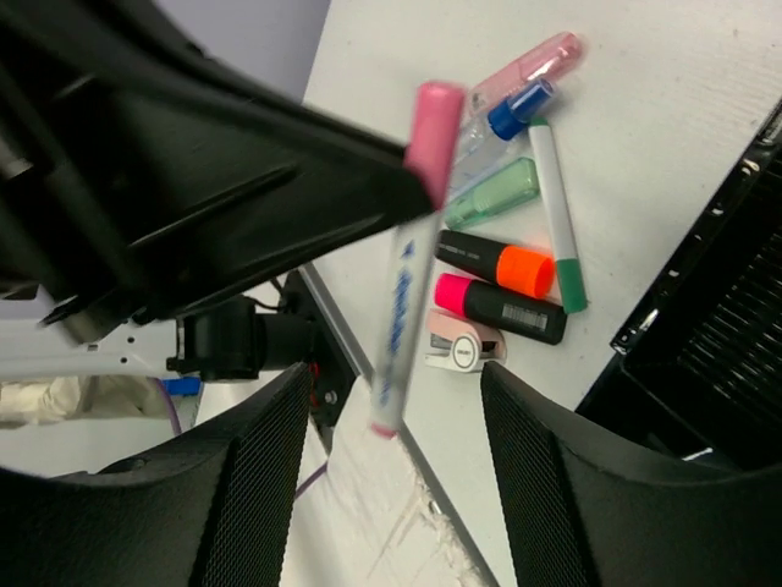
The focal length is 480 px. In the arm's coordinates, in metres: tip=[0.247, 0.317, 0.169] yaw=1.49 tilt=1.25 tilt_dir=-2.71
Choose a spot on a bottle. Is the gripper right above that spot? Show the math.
Bottle: at (484, 137)
Where the gripper would land: (396, 358)
Error right in the picture ≈ -0.090 m, ignoring height (the point only appears right of the landing spot because of the viewpoint)
Error up in the picture ≈ 0.137 m
Picture right, in the arm's axes = (cos(yaw), sin(yaw)) = (cos(1.49), sin(1.49)) = (0.081, 0.997)
Picture up, in the arm's axes = (-sin(yaw), cos(yaw)) = (-0.997, 0.081)
Move = error right × picture right + error up × picture up = -0.090 × (0.081, 0.997) + 0.137 × (-0.997, 0.081) = (-0.144, -0.079) m
Goal = tip + move = (0.247, 0.317) + (-0.144, -0.079) = (0.103, 0.238) m
Length of the move = √((-0.144)² + (-0.079)²) = 0.164 m
Lined up (within 0.02 m)? 0.164 ≥ 0.02, so no
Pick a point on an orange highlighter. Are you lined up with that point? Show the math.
Orange highlighter: at (519, 269)
Where the gripper would land: (396, 358)
Error right in the picture ≈ -0.072 m, ignoring height (the point only appears right of the landing spot because of the viewpoint)
Error up in the picture ≈ 0.050 m
Picture right, in the arm's axes = (cos(yaw), sin(yaw)) = (cos(1.49), sin(1.49)) = (0.081, 0.997)
Picture up, in the arm's axes = (-sin(yaw), cos(yaw)) = (-0.997, 0.081)
Move = error right × picture right + error up × picture up = -0.072 × (0.081, 0.997) + 0.050 × (-0.997, 0.081) = (-0.056, -0.068) m
Goal = tip + move = (0.247, 0.317) + (-0.056, -0.068) = (0.191, 0.249) m
Length of the move = √((-0.056)² + (-0.068)²) = 0.088 m
Lined up (within 0.02 m)? 0.088 ≥ 0.02, so no
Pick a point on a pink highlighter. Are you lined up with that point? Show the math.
Pink highlighter: at (557, 54)
Where the gripper would land: (396, 358)
Error right in the picture ≈ -0.042 m, ignoring height (the point only appears right of the landing spot because of the viewpoint)
Error up in the picture ≈ 0.175 m
Picture right, in the arm's axes = (cos(yaw), sin(yaw)) = (cos(1.49), sin(1.49)) = (0.081, 0.997)
Picture up, in the arm's axes = (-sin(yaw), cos(yaw)) = (-0.997, 0.081)
Move = error right × picture right + error up × picture up = -0.042 × (0.081, 0.997) + 0.175 × (-0.997, 0.081) = (-0.178, -0.028) m
Goal = tip + move = (0.247, 0.317) + (-0.178, -0.028) = (0.069, 0.289) m
Length of the move = √((-0.178)² + (-0.028)²) = 0.180 m
Lined up (within 0.02 m)? 0.180 ≥ 0.02, so no
